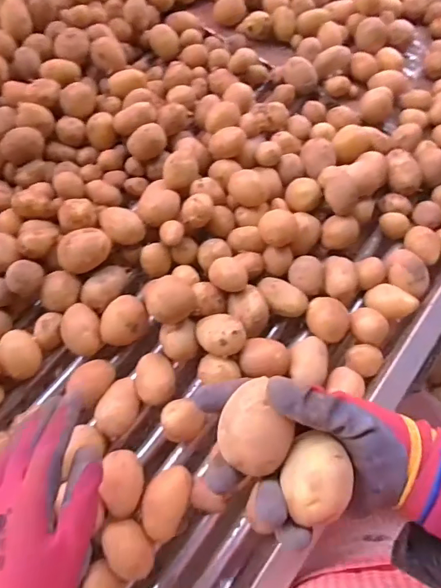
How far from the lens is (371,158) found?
57.2 cm

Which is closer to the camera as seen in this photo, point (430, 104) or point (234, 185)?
point (234, 185)

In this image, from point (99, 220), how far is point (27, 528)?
1.102ft

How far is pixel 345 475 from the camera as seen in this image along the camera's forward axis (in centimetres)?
29.8

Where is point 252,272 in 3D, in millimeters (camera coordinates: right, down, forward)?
(38, -27, 523)

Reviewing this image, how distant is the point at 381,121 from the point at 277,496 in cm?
53.3

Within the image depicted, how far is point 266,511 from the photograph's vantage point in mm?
295

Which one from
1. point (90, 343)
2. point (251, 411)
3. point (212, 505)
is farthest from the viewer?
point (90, 343)

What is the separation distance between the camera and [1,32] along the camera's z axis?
0.619 meters

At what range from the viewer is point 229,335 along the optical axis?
1.571 ft

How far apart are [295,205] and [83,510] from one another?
0.396 metres

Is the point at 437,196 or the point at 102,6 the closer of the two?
the point at 437,196

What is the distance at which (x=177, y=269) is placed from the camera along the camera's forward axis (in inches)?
21.14

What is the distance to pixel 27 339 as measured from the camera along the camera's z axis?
1.656 ft

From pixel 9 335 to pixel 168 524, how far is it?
25.7 centimetres

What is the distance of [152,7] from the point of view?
68.6 centimetres

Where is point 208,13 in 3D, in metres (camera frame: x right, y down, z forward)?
(-0.021, -0.480, 0.719)

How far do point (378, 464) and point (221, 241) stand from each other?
0.313 meters

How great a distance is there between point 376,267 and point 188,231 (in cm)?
22.9

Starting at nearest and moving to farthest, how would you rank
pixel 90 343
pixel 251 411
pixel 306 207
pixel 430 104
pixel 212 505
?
pixel 251 411
pixel 212 505
pixel 90 343
pixel 306 207
pixel 430 104

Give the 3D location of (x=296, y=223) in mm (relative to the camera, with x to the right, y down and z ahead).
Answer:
(92, -86, 532)

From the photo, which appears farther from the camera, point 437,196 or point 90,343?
point 437,196

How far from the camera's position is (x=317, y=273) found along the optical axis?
533 millimetres
